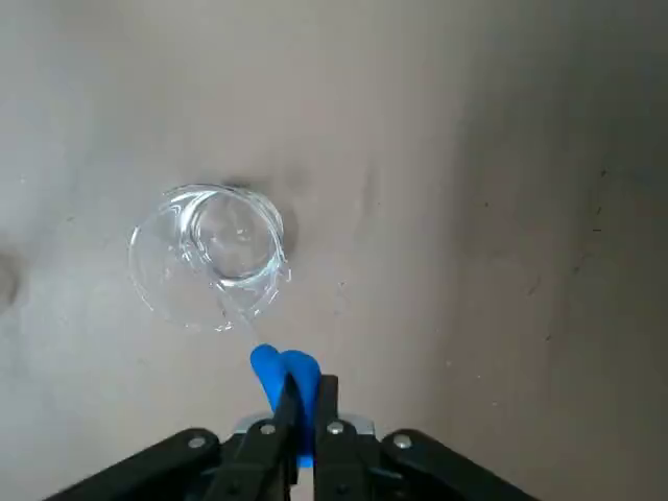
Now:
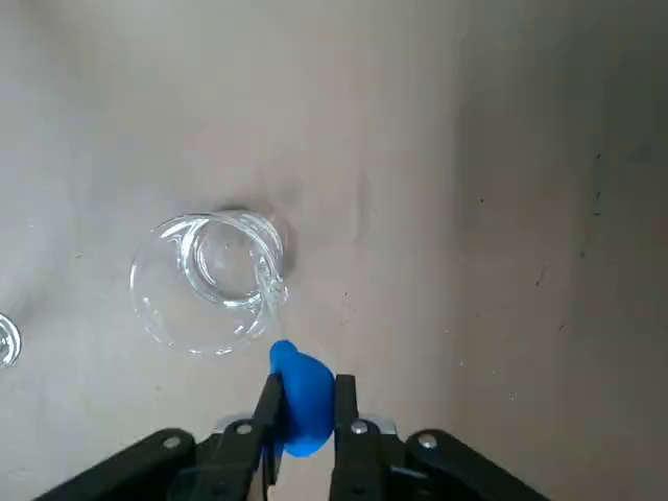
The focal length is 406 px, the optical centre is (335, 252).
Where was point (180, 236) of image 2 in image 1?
[179, 207]
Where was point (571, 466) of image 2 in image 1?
[543, 474]
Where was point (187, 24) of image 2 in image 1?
out of view
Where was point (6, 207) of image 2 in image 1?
[5, 160]
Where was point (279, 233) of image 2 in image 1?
[281, 215]
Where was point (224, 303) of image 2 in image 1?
[221, 281]
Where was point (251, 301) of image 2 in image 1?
[249, 281]
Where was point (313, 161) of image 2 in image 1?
[323, 147]
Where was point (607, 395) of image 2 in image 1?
[586, 408]
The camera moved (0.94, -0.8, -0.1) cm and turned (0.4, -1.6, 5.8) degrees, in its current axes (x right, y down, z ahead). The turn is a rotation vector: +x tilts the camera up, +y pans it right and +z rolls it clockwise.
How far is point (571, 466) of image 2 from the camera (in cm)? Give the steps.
In image 1: (543, 474)
Lens distortion: small
Corrected for the turn = (543, 474) rotated by (-0.4, 1.6, -5.8) degrees = (580, 458)
Disparity in x = 580 - 571 = 9 px, too small to triangulate
Depth by eye ≈ 43.8 cm
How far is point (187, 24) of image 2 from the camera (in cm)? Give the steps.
In image 1: out of view, so can't triangulate
Depth by eye ≈ 33.8 cm
